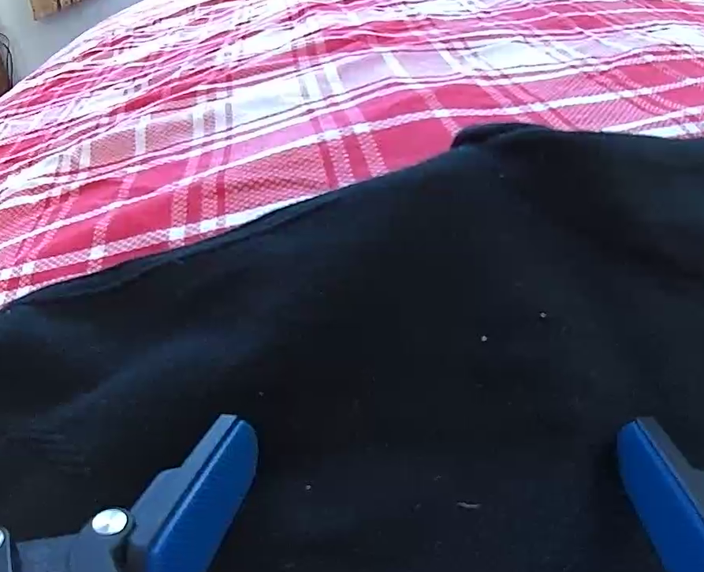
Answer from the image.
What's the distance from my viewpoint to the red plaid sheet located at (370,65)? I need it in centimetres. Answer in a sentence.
In this image, the depth of the red plaid sheet located at (370,65) is roughly 29.1 centimetres.
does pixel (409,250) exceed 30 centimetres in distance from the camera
No
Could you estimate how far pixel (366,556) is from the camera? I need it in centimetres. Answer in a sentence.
Seen from the camera, pixel (366,556) lies at a depth of 9.4 centimetres.
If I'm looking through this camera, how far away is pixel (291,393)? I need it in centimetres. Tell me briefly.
Measured from the camera, pixel (291,393) is 12.0 centimetres away.
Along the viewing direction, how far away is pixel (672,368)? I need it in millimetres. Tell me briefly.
The z-distance from the camera to pixel (672,368) is 109 millimetres.
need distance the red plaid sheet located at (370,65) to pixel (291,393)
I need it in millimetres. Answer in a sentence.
The straight-line distance between the red plaid sheet located at (370,65) and pixel (291,393) is 242 millimetres.
